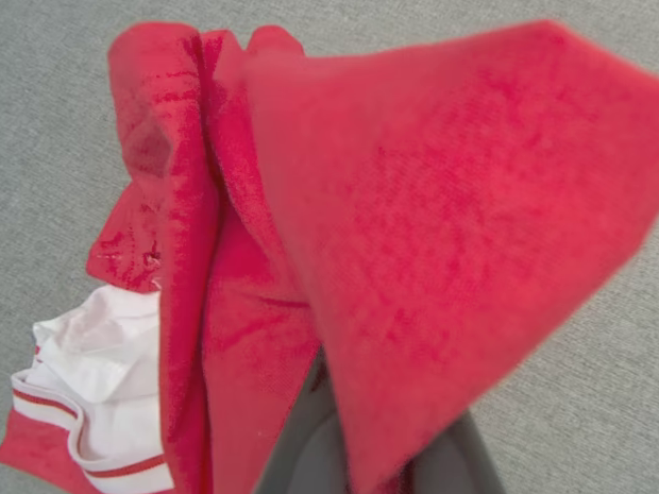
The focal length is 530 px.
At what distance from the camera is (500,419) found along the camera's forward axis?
0.640 ft

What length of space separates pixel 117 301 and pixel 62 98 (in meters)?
0.127

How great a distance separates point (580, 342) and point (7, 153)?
0.899 ft

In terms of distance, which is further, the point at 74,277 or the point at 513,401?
the point at 74,277

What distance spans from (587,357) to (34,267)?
0.238 m

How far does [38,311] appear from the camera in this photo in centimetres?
23.3

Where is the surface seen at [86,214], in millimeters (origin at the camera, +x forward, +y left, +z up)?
(243, 110, 15)

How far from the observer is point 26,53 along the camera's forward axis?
0.913 feet

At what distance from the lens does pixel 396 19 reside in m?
0.264

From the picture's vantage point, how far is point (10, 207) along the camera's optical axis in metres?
0.250

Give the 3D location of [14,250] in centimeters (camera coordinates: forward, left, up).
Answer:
(24.3, 14.3, -0.2)

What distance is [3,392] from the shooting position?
0.741 feet

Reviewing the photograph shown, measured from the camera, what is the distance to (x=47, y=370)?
18.5cm

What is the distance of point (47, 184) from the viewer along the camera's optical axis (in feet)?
0.824

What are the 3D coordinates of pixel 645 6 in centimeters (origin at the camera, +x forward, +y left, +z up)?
(26.1, -16.3, 12.4)

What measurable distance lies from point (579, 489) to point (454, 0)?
232 millimetres

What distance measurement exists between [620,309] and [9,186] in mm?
278

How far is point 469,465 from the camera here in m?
0.065

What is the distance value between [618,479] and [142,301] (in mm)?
189
